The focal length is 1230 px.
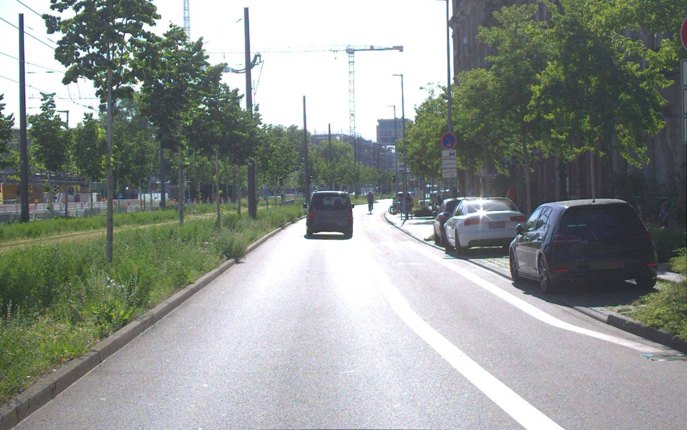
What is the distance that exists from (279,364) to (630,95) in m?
19.0

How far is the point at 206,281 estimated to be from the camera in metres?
20.1

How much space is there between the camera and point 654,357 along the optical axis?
1209 cm

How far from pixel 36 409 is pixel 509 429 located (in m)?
3.24

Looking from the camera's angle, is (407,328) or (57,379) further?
(407,328)

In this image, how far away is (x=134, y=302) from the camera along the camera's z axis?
14.9 metres

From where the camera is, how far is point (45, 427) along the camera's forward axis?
8135mm

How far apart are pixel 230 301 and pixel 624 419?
9.76 m

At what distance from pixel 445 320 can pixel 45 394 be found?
25.6 ft

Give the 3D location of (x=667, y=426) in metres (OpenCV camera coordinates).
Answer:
(2.21, 1.45, 8.33)

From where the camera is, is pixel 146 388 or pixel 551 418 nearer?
pixel 551 418

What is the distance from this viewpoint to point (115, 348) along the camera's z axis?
11530 millimetres

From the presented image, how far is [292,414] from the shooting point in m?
8.64

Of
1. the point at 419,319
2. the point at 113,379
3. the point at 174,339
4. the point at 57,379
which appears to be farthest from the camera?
the point at 419,319

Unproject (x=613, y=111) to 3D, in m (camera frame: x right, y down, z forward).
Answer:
(6.24, -2.24, 28.12)

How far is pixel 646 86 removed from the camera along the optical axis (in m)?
28.6

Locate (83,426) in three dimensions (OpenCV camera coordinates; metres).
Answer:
(-1.71, 1.42, 8.13)

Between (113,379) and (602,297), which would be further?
(602,297)

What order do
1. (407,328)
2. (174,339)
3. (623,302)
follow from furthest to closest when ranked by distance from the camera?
1. (623,302)
2. (407,328)
3. (174,339)

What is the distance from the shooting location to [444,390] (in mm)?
9824

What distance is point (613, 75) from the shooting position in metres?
28.7

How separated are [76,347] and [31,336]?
180 cm

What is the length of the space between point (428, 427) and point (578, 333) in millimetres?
6017
